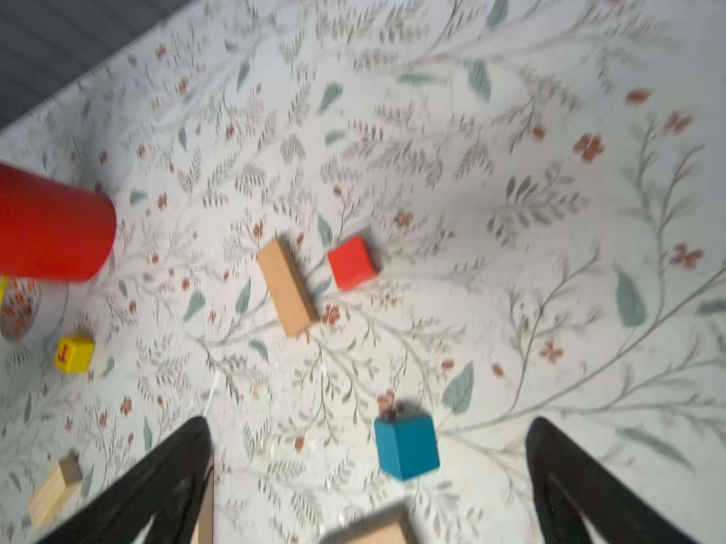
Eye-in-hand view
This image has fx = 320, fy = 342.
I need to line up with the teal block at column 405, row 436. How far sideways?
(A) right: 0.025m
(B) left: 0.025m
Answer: (A)
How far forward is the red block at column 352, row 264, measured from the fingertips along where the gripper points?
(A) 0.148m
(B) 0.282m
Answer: (A)
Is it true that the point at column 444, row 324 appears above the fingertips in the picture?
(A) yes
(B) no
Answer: (A)
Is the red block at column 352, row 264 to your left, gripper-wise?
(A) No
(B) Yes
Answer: (B)
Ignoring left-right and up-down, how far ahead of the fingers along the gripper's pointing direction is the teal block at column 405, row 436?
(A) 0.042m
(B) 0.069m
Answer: (B)
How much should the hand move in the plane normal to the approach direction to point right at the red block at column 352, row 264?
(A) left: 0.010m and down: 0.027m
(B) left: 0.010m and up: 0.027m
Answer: (A)
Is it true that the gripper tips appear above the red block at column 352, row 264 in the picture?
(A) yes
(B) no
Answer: (B)
